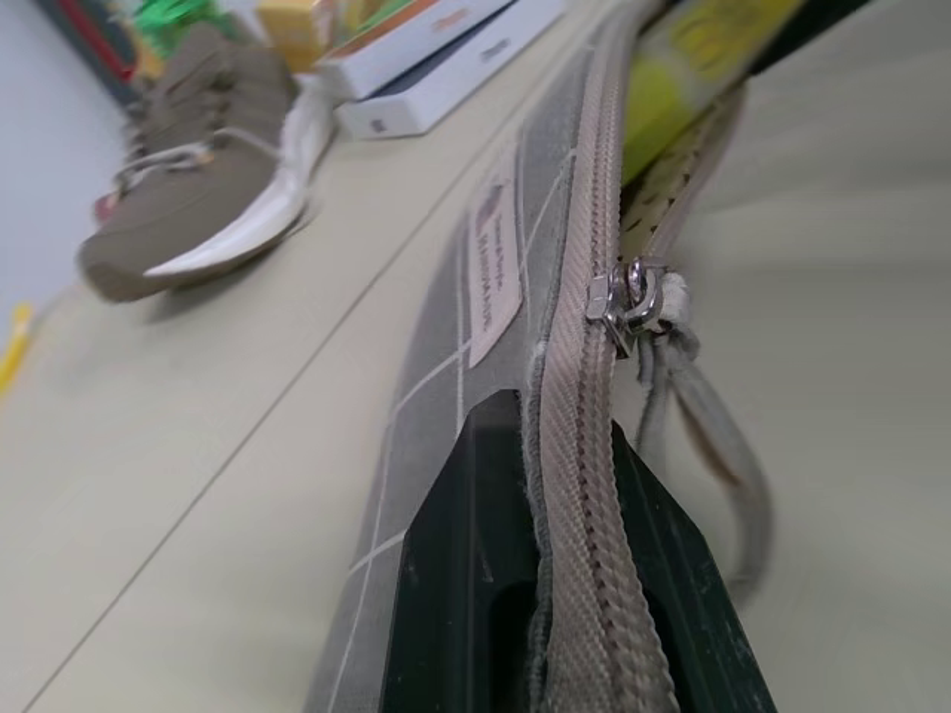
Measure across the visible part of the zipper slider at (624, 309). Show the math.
Actual span: about 1.3 cm
Edges: (622, 357), (626, 265)
Span in pixels = sqrt((626 - 622)^2 + (357 - 265)^2) = 92 px
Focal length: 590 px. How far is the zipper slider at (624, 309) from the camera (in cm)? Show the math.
Depth = focal length * actual span / span in pixels = 590 * 1.3 / 92 = 8.3 cm
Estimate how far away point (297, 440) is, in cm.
21.1
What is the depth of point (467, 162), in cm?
32.0
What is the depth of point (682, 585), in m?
0.061
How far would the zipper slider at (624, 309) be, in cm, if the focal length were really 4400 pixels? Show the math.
Depth = focal length * actual span / span in pixels = 4400 * 1.3 / 92 = 62.2 cm
